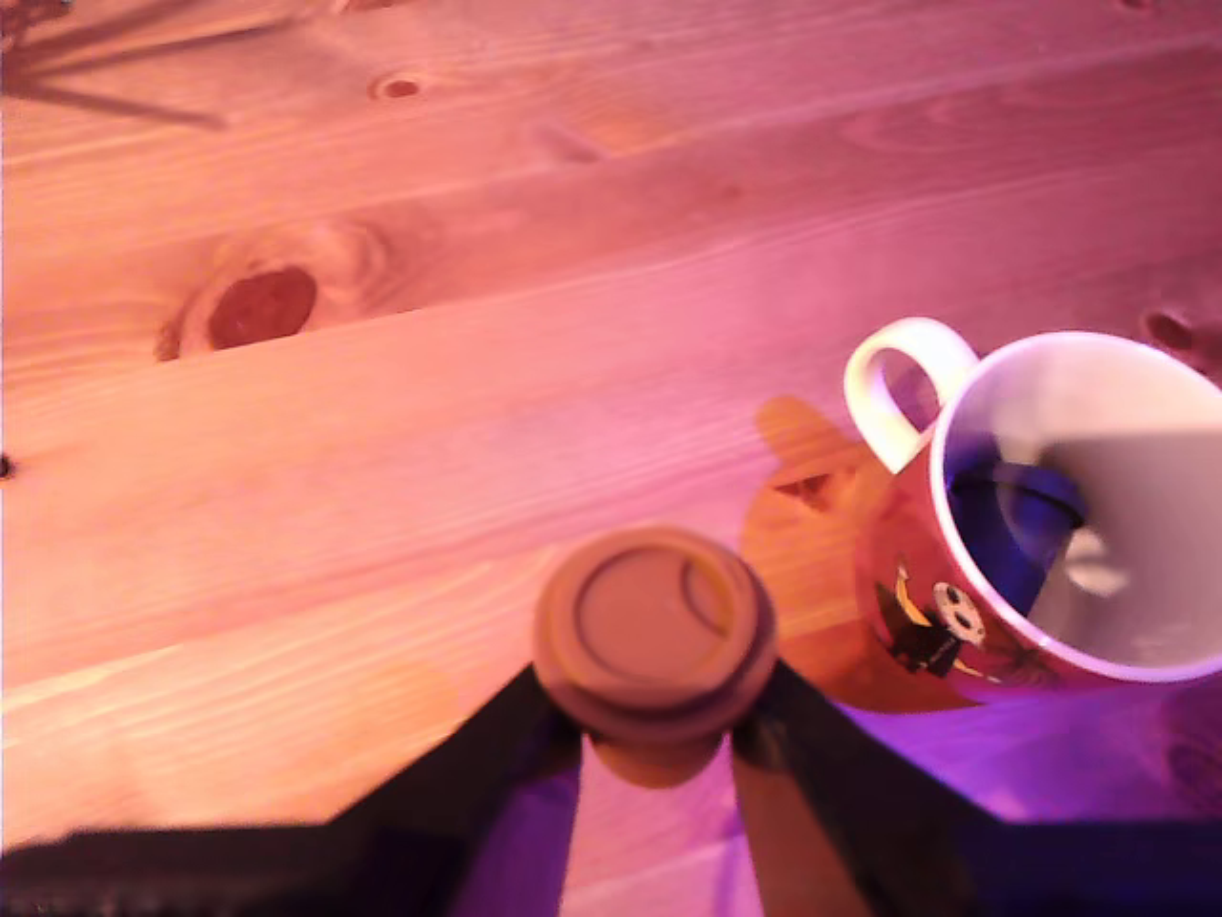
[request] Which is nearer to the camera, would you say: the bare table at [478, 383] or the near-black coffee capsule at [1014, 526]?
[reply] the near-black coffee capsule
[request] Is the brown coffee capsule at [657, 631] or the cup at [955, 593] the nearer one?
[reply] the brown coffee capsule
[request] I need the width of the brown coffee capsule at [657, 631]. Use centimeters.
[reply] 3.0 centimeters
